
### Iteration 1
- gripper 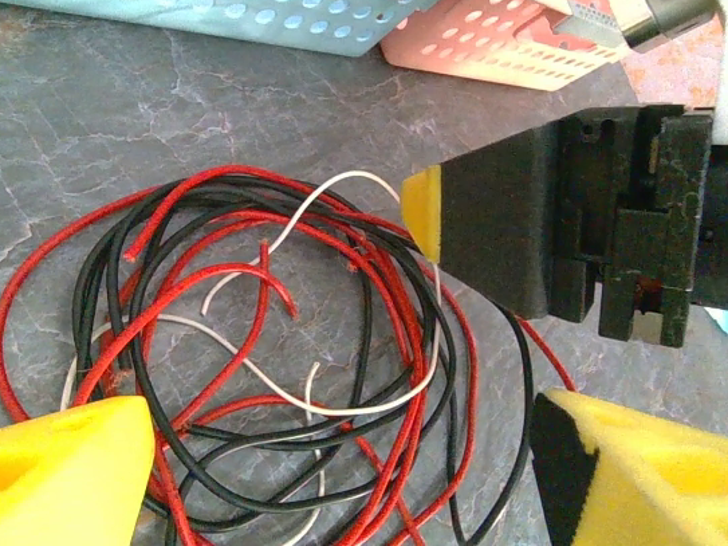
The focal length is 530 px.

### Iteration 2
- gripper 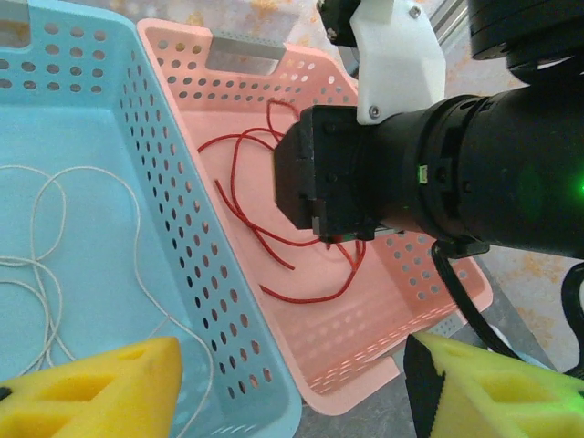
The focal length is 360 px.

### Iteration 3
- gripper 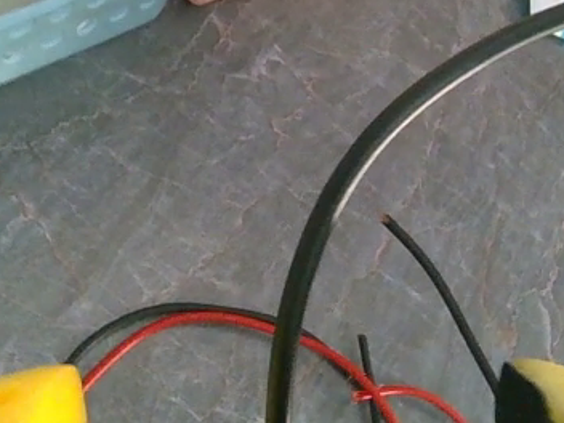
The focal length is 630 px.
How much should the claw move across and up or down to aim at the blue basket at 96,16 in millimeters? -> Go 68 mm left and 21 mm up.
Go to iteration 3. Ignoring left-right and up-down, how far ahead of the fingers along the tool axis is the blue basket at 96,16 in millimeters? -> 154 mm along the approach axis.
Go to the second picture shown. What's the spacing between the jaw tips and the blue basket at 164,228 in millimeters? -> The gap is 191 mm.
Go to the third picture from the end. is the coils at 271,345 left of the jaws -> Yes.
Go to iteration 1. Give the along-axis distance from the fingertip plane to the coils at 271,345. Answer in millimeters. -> Estimated 90 mm.
